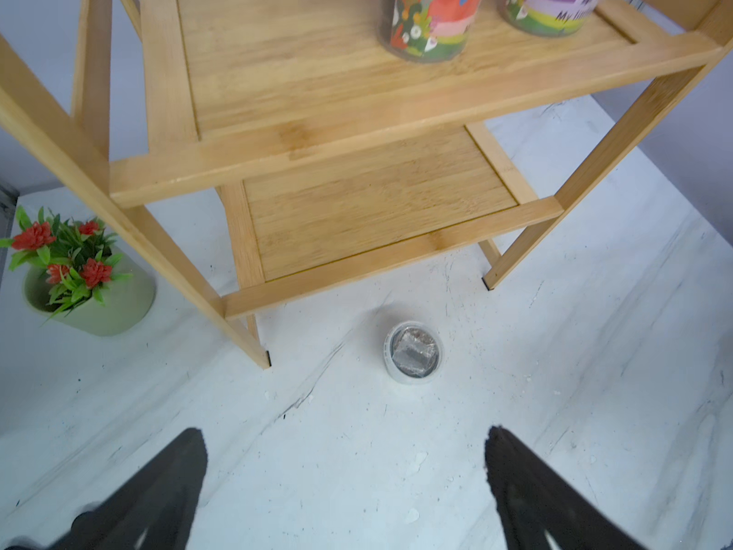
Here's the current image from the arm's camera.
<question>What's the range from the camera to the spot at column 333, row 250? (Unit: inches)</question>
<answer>About 11.3 inches from the camera.</answer>
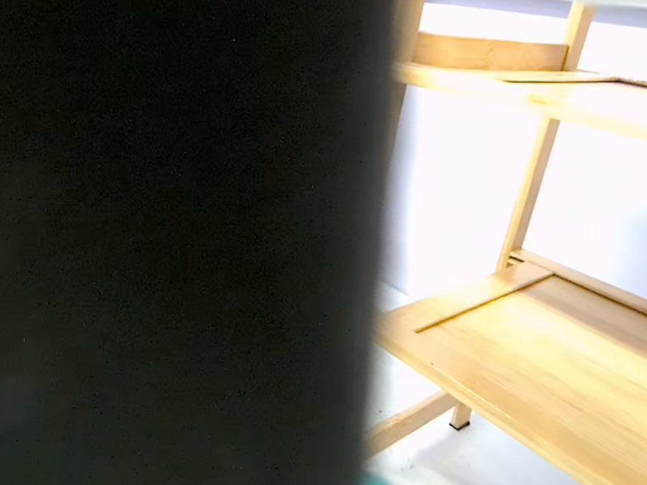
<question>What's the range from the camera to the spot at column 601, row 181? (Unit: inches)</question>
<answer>About 26.0 inches from the camera.</answer>
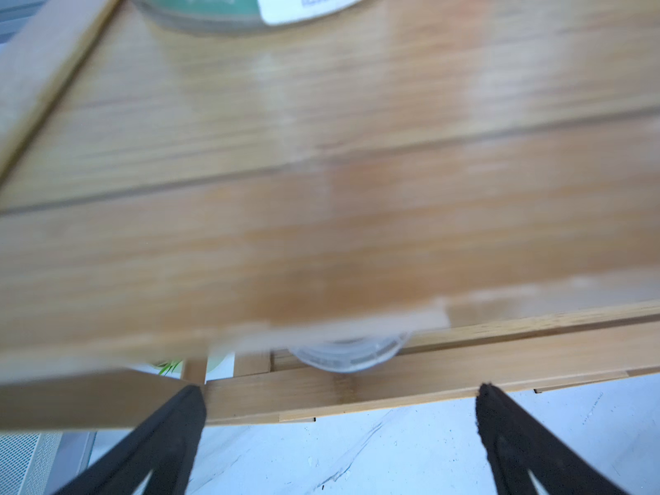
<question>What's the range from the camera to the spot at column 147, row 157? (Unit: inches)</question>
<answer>About 2.2 inches from the camera.</answer>
